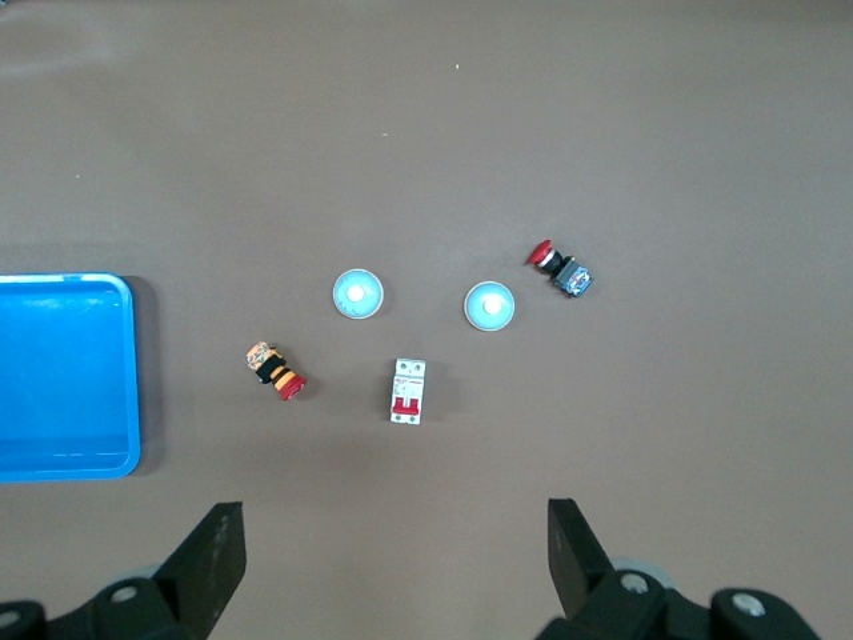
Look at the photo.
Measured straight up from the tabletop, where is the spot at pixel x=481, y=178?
0.000 m
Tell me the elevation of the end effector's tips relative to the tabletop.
0.509 m
